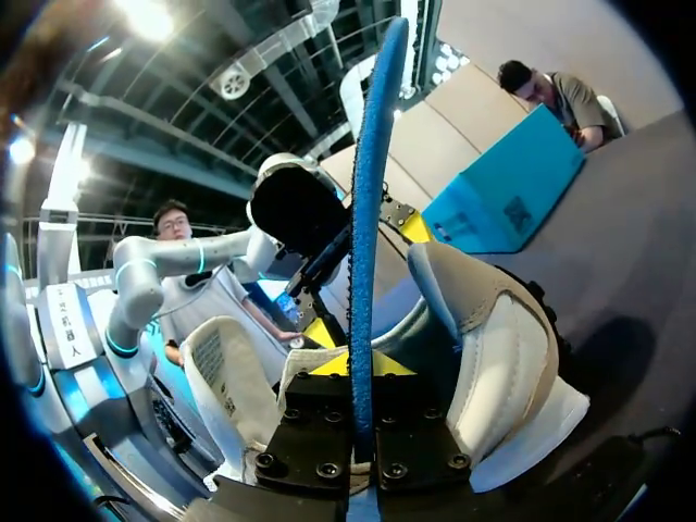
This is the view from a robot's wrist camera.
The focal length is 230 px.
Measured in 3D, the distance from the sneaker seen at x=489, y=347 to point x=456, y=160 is 242 cm.
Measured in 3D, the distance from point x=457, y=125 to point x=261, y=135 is 437 cm.
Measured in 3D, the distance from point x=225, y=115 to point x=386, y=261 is 430 cm.
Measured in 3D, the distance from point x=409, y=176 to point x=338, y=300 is 137 cm.
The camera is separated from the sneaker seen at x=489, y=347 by 7 cm.
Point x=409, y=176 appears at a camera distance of 209 cm.
